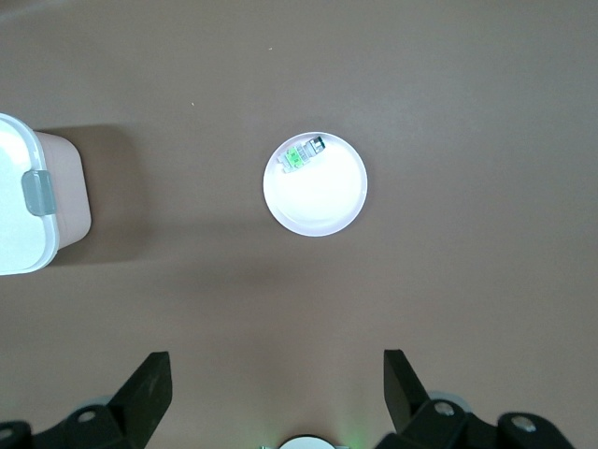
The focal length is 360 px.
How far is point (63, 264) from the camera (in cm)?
70.7
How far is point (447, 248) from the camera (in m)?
0.670
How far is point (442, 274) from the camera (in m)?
0.679
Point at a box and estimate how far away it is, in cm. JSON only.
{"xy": [37, 201], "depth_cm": 52.2}
